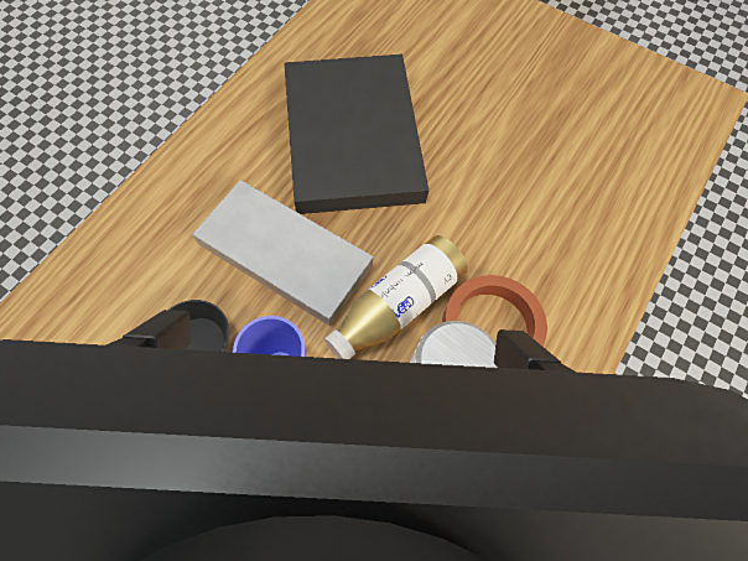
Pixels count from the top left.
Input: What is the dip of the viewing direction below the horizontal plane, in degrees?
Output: 66 degrees
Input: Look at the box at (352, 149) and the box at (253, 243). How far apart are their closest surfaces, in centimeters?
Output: 0.7 centimetres
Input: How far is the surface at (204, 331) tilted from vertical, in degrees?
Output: 90 degrees
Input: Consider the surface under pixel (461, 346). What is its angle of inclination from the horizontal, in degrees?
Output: 0 degrees
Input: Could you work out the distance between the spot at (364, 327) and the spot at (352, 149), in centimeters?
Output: 21.9 centimetres
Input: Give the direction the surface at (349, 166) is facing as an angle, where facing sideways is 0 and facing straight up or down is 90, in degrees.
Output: 90 degrees
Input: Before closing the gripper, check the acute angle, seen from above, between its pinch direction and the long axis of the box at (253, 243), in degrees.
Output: 30 degrees
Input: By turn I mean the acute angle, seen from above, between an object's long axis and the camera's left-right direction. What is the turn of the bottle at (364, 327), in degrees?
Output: 42 degrees
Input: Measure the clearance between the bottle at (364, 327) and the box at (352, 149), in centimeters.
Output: 5.9 centimetres
